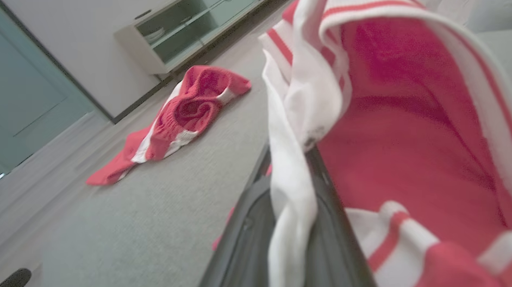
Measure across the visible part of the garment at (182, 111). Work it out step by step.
True size ≈ 24.7 cm
Endpoints: (104, 185), (228, 70)
Size in the image = sqrt((228 - 104)^2 + (185 - 70)^2) = 169 px
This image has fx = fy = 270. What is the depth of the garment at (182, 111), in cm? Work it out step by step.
Distance = focal length * true size / size in the image = 270 * 24.7 / 169 = 39.5 cm
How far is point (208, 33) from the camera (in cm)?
201.3
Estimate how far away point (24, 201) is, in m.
1.57
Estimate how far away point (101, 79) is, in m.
1.83
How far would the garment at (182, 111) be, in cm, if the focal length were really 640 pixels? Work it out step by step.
Distance = focal length * true size / size in the image = 640 * 24.7 / 169 = 93.5 cm
